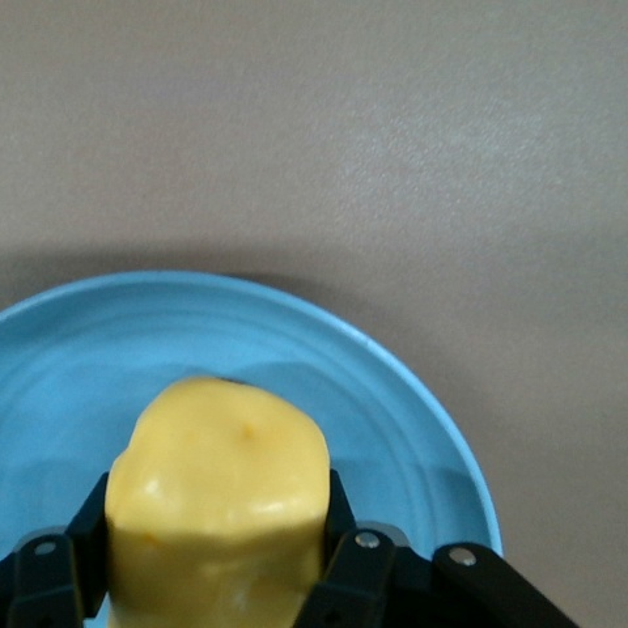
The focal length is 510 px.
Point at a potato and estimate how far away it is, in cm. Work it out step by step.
Position in the image: (220, 503)
Edges: (105, 503), (329, 503)
Apparent span = 329 - 105 = 224 px
Real span ≈ 5.5 cm
Depth = focal length * real span / apparent span = 510 * 5.5 / 224 = 12.5 cm
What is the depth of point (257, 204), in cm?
15.6
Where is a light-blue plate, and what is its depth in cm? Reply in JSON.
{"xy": [3, 393], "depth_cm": 15.9}
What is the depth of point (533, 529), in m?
0.168
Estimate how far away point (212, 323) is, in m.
0.149
